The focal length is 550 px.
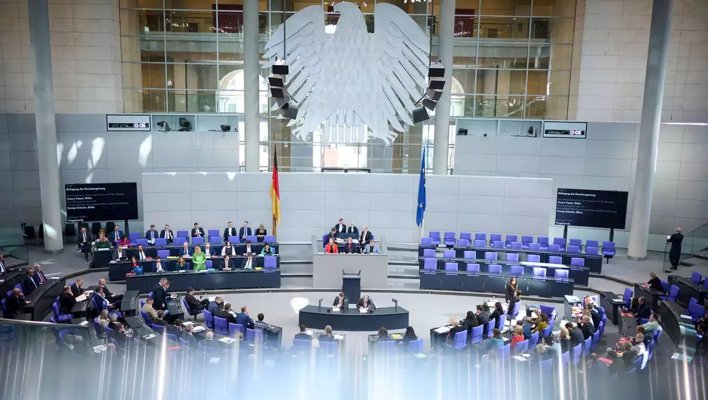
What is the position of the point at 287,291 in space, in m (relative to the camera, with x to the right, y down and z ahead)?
(-1.76, 2.41, 14.50)

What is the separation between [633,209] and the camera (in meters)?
18.0

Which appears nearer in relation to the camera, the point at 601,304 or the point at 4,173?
the point at 601,304

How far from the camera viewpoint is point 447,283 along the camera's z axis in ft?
48.2

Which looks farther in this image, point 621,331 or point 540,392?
point 621,331

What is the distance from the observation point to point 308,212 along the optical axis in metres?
18.4

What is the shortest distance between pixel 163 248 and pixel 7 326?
9593mm

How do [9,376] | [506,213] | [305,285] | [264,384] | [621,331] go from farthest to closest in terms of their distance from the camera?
[506,213] → [305,285] → [621,331] → [264,384] → [9,376]

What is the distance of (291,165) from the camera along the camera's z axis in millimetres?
21484

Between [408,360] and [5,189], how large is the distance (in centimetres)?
1614

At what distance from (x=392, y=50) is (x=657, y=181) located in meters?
10.6

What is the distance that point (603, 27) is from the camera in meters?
19.7

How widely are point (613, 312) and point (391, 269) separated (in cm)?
615

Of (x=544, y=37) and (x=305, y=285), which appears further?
(x=544, y=37)

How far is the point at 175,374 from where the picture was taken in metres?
8.27

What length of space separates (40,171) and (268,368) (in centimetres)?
1210

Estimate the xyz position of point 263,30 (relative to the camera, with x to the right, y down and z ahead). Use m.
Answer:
(-3.38, -6.33, 20.55)

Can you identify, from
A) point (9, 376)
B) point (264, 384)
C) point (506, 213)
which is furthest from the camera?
point (506, 213)

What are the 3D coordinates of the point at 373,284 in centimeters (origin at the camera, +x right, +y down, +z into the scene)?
(51, 226, 1474)

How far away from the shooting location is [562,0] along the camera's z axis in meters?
20.7

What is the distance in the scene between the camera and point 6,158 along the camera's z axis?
18531 millimetres

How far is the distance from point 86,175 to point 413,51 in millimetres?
12145

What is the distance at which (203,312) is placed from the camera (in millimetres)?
11750
